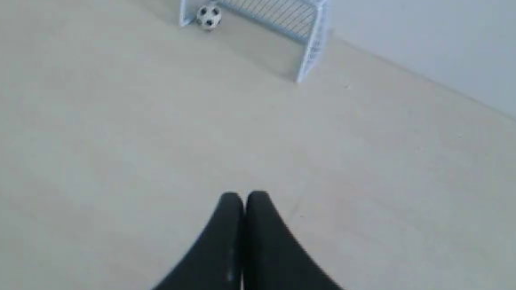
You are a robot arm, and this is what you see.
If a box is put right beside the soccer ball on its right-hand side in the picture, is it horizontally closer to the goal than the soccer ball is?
yes

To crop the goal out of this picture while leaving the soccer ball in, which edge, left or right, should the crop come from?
right

